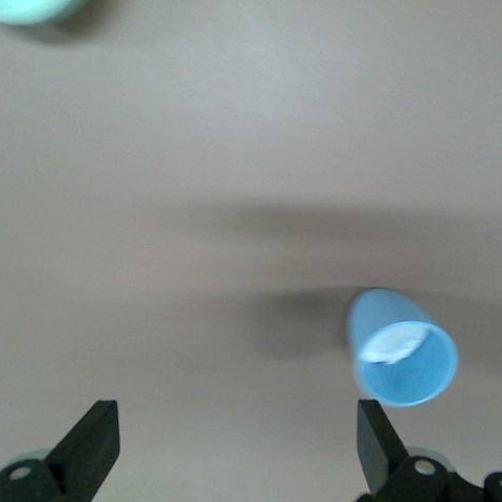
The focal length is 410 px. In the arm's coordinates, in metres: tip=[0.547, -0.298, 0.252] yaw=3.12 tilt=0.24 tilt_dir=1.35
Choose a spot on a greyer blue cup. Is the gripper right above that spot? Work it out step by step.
Greyer blue cup: at (404, 356)
Going straight down, the gripper lands at: (265, 238)
Error right in the picture ≈ 0.134 m
Error up in the picture ≈ -0.108 m
Picture right, in the arm's axes = (cos(yaw), sin(yaw)) = (cos(3.12), sin(3.12)) = (-1.000, 0.022)
Picture up, in the arm's axes = (-sin(yaw), cos(yaw)) = (-0.022, -1.000)
Move = error right × picture right + error up × picture up = 0.134 × (-1.000, 0.022) + (-0.108) × (-0.022, -1.000) = (-0.132, 0.111) m
New position = tip + move = (0.547, -0.298) + (-0.132, 0.111) = (0.415, -0.187) m
Length of the move = √((-0.132)² + 0.111²) = 0.172 m
Lined up (within 0.02 m)? 0.172 ≥ 0.02, so no
